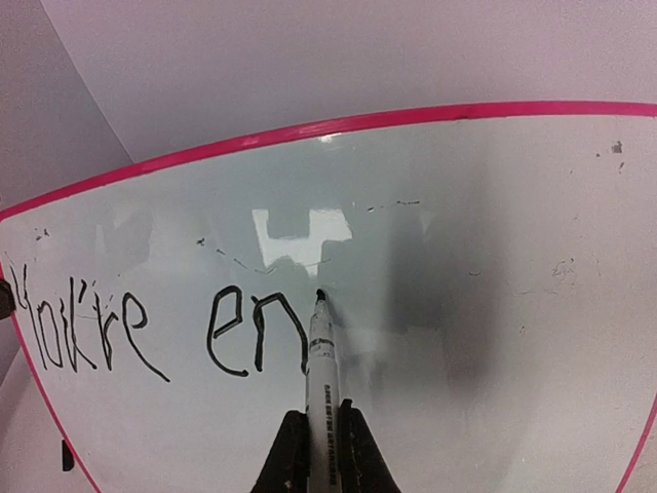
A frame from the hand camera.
- Pixel [490, 62] vs pixel [333, 213]: is the first one farther from the camera?
A) Yes
B) No
- A
- depth of pixel [133, 363]
A) 17 centimetres
B) 10 centimetres
- A
- What is the Euclidean distance between pixel [333, 213] and pixel [540, 330]?
A) 10 centimetres
B) 6 centimetres
C) 3 centimetres
D) 2 centimetres
- A
